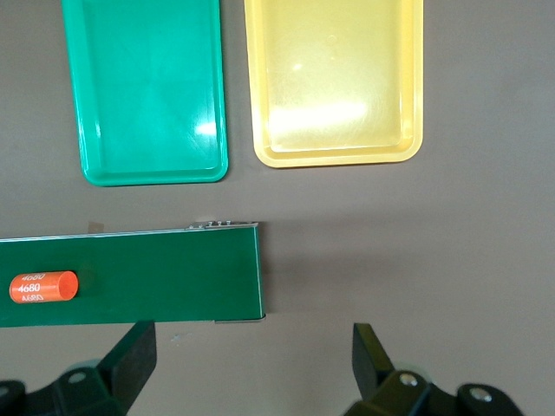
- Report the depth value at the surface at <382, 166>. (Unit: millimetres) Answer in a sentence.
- The camera is separated from the surface at <382, 166> by 555 mm.
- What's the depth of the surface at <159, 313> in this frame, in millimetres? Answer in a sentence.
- From the lens, the surface at <159, 313> is about 544 mm away.
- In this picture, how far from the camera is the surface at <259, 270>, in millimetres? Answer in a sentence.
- From the lens, the surface at <259, 270> is about 534 mm away.
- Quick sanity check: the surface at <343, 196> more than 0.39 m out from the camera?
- Yep.
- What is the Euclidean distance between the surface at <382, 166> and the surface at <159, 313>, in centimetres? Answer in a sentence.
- The 3D distance between the surface at <382, 166> and the surface at <159, 313> comes to 44 cm.
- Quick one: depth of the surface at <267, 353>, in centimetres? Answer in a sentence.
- Relative to the camera, the surface at <267, 353> sits at a depth of 62 cm.
